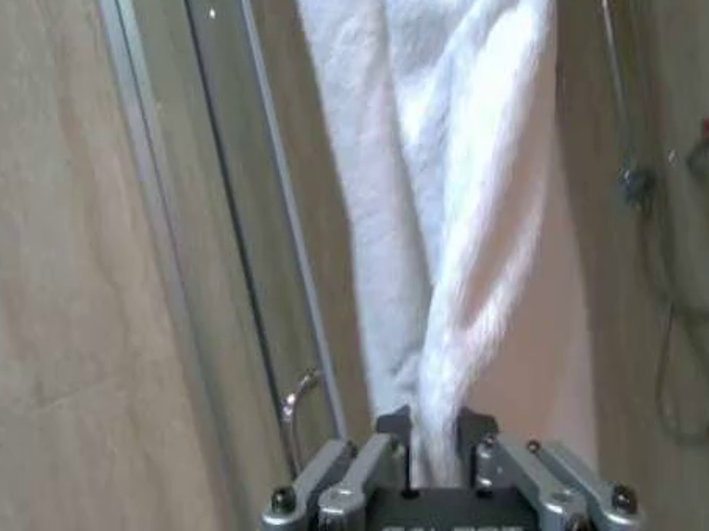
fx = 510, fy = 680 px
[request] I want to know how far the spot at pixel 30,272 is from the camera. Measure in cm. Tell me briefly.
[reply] Estimated at 81.2 cm.
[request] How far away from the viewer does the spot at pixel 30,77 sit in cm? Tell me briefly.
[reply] The camera is 82.6 cm from the spot at pixel 30,77.
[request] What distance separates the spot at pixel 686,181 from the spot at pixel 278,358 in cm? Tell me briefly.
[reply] About 81.0 cm apart.
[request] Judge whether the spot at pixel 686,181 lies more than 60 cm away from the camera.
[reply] yes
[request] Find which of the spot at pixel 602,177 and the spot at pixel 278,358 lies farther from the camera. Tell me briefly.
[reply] I'd go with the spot at pixel 602,177.
